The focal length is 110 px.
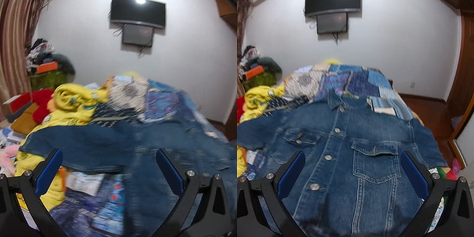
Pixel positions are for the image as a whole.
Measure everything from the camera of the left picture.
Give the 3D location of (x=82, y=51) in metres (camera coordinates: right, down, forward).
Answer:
(-0.502, -0.976, 1.364)

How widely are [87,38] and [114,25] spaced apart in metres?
0.434

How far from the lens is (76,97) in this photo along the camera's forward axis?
467 millimetres

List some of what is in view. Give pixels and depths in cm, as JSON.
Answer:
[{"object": "red plush", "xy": [41, 104], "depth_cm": 46.1}]

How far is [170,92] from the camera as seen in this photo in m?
0.721

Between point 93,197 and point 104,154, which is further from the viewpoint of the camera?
point 104,154

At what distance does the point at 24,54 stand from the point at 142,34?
69.59 inches

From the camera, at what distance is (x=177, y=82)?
1.448m

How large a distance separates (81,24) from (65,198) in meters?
1.860

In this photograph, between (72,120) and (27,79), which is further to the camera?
(27,79)

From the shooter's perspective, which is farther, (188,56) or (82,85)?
(82,85)

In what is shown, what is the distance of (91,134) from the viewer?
1.166ft

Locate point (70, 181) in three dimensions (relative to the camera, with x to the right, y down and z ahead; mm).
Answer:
(-136, 185, 265)

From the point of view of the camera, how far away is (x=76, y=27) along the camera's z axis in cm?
115.2

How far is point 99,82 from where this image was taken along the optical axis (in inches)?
63.40

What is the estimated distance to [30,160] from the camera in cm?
23.8

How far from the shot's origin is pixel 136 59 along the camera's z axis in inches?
53.76

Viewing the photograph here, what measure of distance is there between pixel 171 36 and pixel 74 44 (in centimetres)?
140.0
